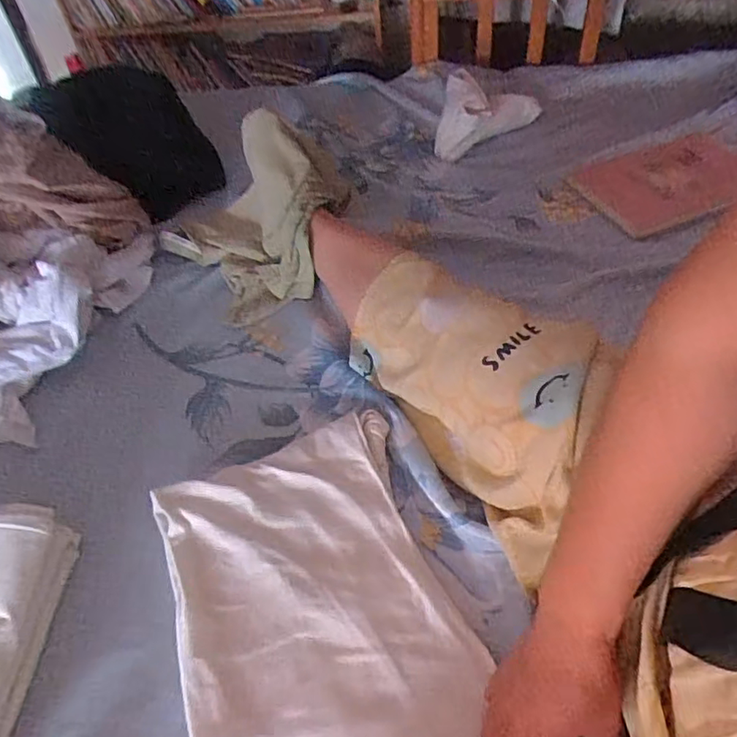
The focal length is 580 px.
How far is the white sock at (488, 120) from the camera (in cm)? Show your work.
Opposite edges: (441, 114), (541, 113)
Actual size ~ 17.5 cm
Size in pixels = sqrt((541 - 441)**2 + (114 - 113)**2) = 100 px
Distance = focal length * actual size / size in pixels = 580 * 17.5 / 100 = 101.5 cm
